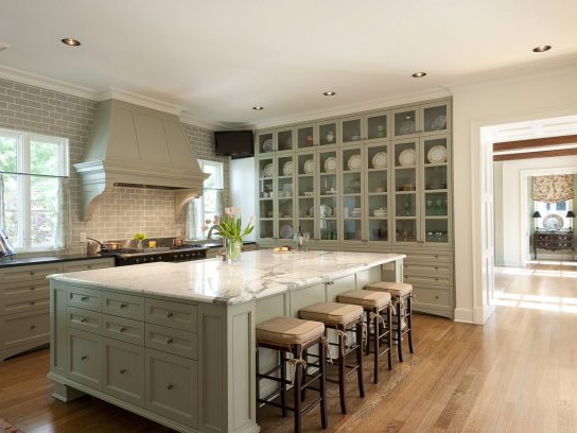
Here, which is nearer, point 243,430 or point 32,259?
point 243,430

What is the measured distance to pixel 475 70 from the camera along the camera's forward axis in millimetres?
4558

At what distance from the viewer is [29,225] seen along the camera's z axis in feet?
15.3

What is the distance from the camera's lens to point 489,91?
4838 millimetres

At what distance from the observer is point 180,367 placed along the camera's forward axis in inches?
91.0

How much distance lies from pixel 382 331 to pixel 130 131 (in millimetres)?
3843

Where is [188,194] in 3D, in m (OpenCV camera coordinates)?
(-1.49, -0.32, 6.10)

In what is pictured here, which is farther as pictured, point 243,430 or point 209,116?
point 209,116

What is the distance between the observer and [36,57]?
13.5ft

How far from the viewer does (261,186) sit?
7009 mm

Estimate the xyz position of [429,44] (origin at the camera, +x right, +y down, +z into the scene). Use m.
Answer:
(1.34, -1.64, 3.86)

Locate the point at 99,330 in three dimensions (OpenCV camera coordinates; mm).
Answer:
(-1257, 758, 2733)

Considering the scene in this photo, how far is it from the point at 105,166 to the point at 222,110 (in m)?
2.09

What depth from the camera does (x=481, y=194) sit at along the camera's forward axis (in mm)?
4964

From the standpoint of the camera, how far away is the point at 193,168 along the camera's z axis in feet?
19.2

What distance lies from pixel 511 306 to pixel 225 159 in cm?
511

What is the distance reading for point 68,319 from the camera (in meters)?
2.95

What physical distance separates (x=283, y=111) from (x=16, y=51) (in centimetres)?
345

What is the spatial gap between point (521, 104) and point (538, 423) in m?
3.50

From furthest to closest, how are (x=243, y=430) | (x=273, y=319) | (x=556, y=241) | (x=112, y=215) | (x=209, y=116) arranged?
(x=556, y=241), (x=209, y=116), (x=112, y=215), (x=273, y=319), (x=243, y=430)

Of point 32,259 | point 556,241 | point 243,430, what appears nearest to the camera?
point 243,430

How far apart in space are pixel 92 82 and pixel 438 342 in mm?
4849

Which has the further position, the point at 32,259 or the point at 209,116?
the point at 209,116
